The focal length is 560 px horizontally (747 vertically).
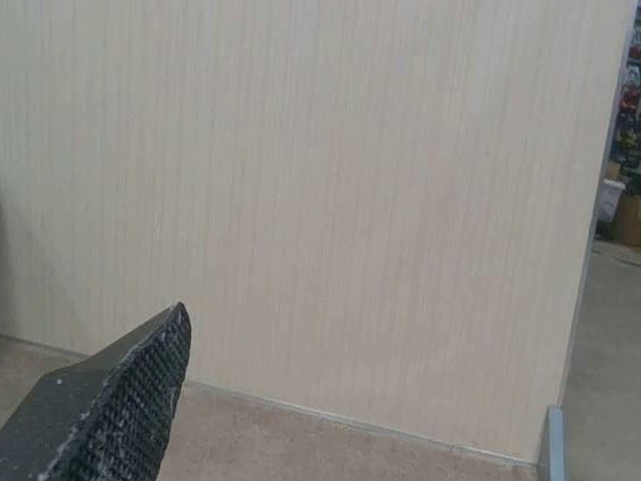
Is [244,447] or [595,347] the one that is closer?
[244,447]

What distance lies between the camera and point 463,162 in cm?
99.9

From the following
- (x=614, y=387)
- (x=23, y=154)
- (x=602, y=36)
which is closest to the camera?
(x=602, y=36)

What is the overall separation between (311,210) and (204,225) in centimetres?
21.7

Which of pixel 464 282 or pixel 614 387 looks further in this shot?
pixel 614 387

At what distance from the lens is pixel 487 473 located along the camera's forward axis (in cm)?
103.9

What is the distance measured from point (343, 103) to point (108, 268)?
0.55 meters

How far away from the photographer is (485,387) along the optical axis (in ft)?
3.47

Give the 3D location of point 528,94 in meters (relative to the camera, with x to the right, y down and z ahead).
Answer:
(0.362, -0.190, 0.959)

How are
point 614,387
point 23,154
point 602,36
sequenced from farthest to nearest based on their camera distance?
1. point 614,387
2. point 23,154
3. point 602,36

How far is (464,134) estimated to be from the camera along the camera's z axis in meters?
0.99

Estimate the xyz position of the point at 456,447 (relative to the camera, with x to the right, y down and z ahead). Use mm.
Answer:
(275, 314, 1089)

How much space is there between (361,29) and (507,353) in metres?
0.53

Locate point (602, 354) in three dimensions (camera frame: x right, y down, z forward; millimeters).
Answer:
(954, 287, 1786)

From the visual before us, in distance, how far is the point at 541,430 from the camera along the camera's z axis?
105.1 centimetres

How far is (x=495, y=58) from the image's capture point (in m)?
0.96

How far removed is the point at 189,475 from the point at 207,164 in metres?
0.44

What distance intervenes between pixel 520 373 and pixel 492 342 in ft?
0.24

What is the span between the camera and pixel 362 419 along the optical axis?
3.685 feet

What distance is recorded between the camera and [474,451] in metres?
1.08

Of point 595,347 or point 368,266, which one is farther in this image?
point 595,347

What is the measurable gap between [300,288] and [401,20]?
1.364ft

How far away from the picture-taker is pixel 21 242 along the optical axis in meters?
1.21
